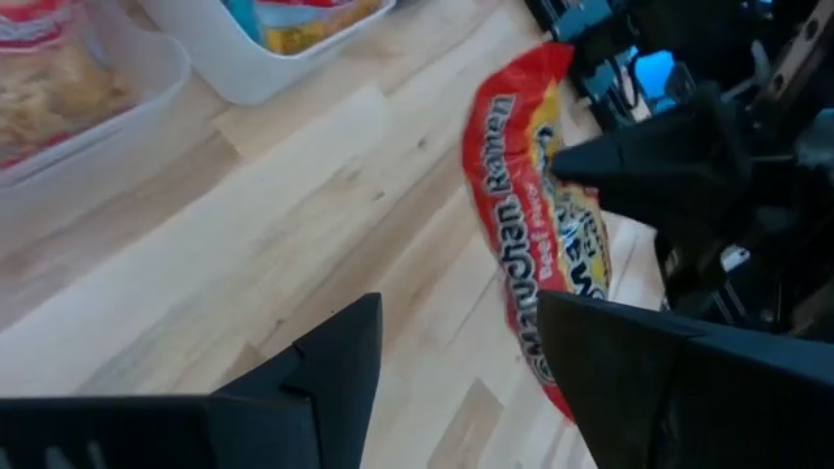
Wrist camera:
Project the fingertip-to-packet @ (x=540, y=214) vector onto the approach axis: how long is it? Reply in plain English.
65 mm or so.
How much lateral travel brings the tool tip in line with the packet @ (x=540, y=214)? Reply in plain English.
Just about 37 mm to the right.
Work out how far the gripper fingertips are from the white bin @ (x=248, y=72). Reply in plain English.
232 mm in a straight line.
How far above or below the gripper's pointing line is the packet @ (x=540, y=214) in the wrist camera image? Reply in plain English.
That's 7 mm up, gripper frame.
